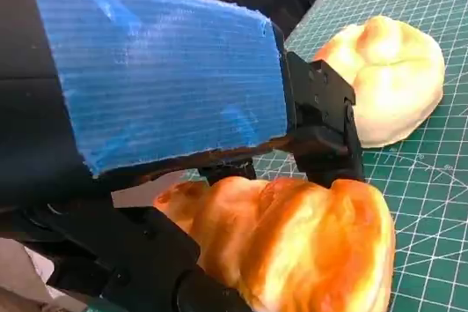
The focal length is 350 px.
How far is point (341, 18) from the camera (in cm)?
31.6
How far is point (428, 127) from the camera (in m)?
0.185
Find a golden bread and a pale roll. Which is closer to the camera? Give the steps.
Golden bread: pixel (294, 247), depth ≈ 10.9 cm
Pale roll: pixel (391, 75), depth ≈ 16.4 cm
Compare the depths: 10.9 < 16.4
Closer: golden bread
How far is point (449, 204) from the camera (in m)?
0.151
